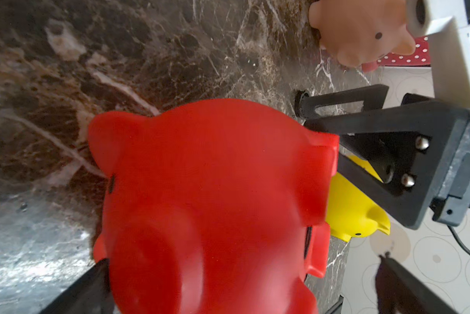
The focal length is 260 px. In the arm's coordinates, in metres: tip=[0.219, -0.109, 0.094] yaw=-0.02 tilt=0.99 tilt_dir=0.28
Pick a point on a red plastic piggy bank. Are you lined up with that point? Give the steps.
Red plastic piggy bank: pixel (219, 171)
Spot straight below the gripper: (245, 272)
Offset right in the image ≈ -0.007 m
Offset up in the image ≈ 0.038 m
Image right, in the arm's axes = (cos(yaw), sin(yaw)) = (cos(-0.02), sin(-0.02)) = (1.000, -0.020)
Image up, in the arm's axes = (-sin(yaw), cos(yaw)) = (0.020, 1.000)
Move = offset right * image right + offset up * image up = -0.007 * (1.000, -0.020) + 0.038 * (0.020, 1.000) = (-0.006, 0.038) m
New position = tip + move = (0.219, -0.109) + (-0.006, 0.038) = (0.213, -0.071) m
Length of the move = sqrt((-0.006)^2 + 0.038^2) = 0.038 m
Lined up (within 0.02 m)? 0.038 >= 0.02, so no
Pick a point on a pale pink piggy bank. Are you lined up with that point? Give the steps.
Pale pink piggy bank: pixel (357, 15)
Spot straight below the gripper: (245, 272)
Offset right in the image ≈ 0.245 m
Offset up in the image ≈ 0.116 m
Image right, in the arm's axes = (cos(yaw), sin(yaw)) = (cos(-0.02), sin(-0.02)) = (1.000, -0.020)
Image up, in the arm's axes = (-sin(yaw), cos(yaw)) = (0.020, 1.000)
Move = offset right * image right + offset up * image up = 0.245 * (1.000, -0.020) + 0.116 * (0.020, 1.000) = (0.247, 0.111) m
New position = tip + move = (0.219, -0.109) + (0.247, 0.111) = (0.466, 0.002) m
Length of the move = sqrt(0.247^2 + 0.111^2) = 0.271 m
Lined up (within 0.02 m)? 0.271 >= 0.02, so no
